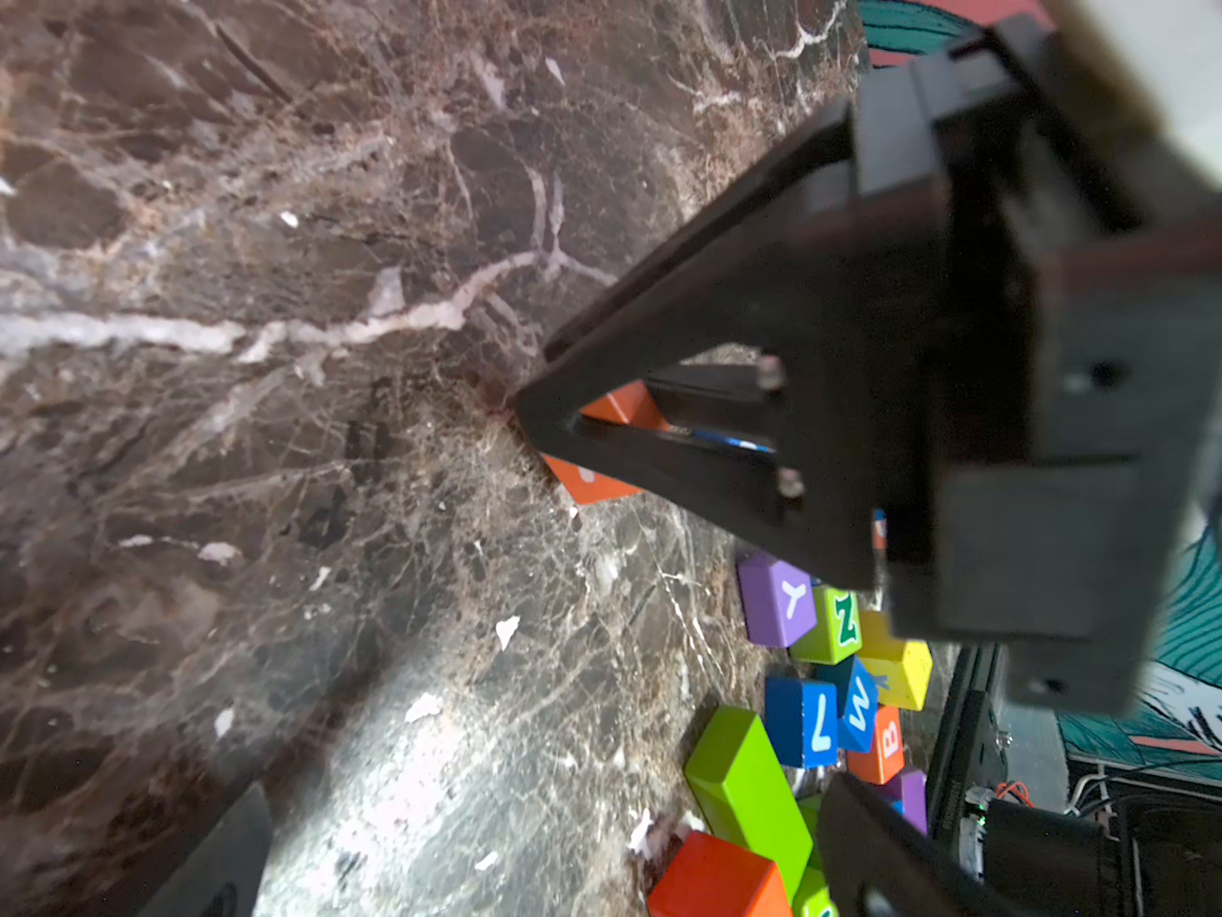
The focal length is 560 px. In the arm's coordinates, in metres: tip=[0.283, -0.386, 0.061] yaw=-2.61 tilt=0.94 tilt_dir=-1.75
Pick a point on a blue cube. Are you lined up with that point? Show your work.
Blue cube: pixel (802, 703)
Where the gripper would land if lowered straight down: (418, 755)
Offset right in the image ≈ 0.152 m
Offset up in the image ≈ -0.004 m
Image right, in the arm's axes = (cos(yaw), sin(yaw)) = (cos(-2.61), sin(-2.61)) = (-0.862, -0.507)
Image up, in the arm's axes = (-sin(yaw), cos(yaw)) = (0.507, -0.862)
Move = offset right × image right + offset up × image up = 0.152 × (-0.862, -0.507) + (-0.004) × (0.507, -0.862) = (-0.133, -0.074) m
Goal = tip + move = (0.283, -0.386) + (-0.133, -0.074) = (0.150, -0.460) m
Distance to move = √((-0.133)² + (-0.074)²) = 0.152 m
Lined up (within 0.02 m)? 0.152 ≥ 0.02, so no
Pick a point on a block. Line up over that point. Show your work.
Block: pixel (718, 902)
Where the gripper would land if lowered straight down: (418, 755)
Offset right in the image ≈ 0.085 m
Offset up in the image ≈ -0.047 m
Image right, in the arm's axes = (cos(yaw), sin(yaw)) = (cos(-2.61), sin(-2.61)) = (-0.862, -0.507)
Image up, in the arm's axes = (-sin(yaw), cos(yaw)) = (0.507, -0.862)
Move = offset right × image right + offset up × image up = 0.085 × (-0.862, -0.507) + (-0.047) × (0.507, -0.862) = (-0.097, -0.003) m
Goal = tip + move = (0.283, -0.386) + (-0.097, -0.003) = (0.186, -0.389) m
Distance to move = √((-0.097)² + (-0.003)²) = 0.097 m
Already lined up (within 0.02 m)? 0.097 ≥ 0.02, so no
